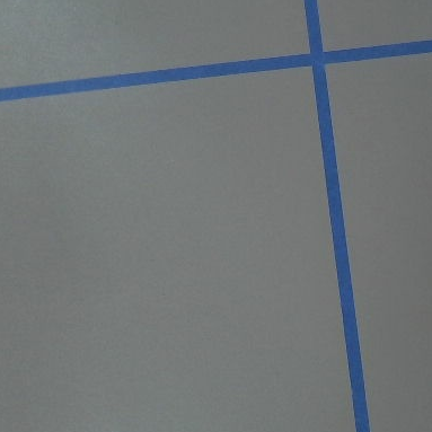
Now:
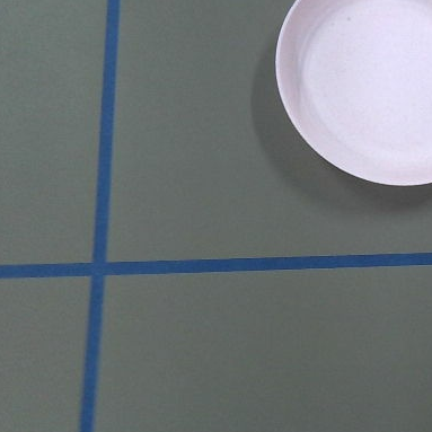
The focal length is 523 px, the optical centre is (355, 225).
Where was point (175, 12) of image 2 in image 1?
out of view
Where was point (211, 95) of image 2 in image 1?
out of view
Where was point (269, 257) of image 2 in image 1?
out of view
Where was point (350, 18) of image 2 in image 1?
out of view
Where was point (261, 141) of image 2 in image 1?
out of view
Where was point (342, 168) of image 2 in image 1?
out of view
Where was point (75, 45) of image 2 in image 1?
out of view
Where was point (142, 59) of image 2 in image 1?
out of view
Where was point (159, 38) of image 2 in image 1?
out of view
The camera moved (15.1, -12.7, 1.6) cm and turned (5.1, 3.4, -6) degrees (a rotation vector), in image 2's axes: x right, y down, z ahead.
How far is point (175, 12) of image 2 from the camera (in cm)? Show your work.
Match in image 1: out of view, so can't triangulate
Depth by eye ≈ 42.9 cm
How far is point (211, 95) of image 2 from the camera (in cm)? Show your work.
Match in image 1: out of view, so can't triangulate
Depth by eye ≈ 42.1 cm
